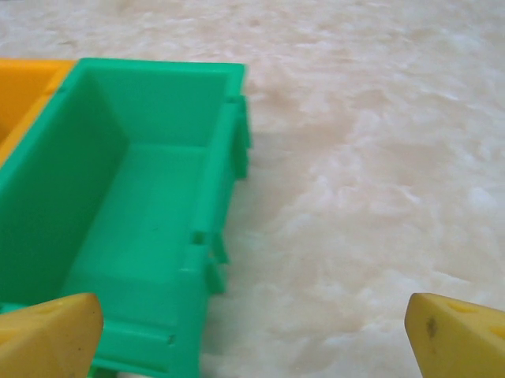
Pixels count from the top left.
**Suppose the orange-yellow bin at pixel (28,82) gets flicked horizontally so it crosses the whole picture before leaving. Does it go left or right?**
right

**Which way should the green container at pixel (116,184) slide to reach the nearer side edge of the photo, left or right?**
left

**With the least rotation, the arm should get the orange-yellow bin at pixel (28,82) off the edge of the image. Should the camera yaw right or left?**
right

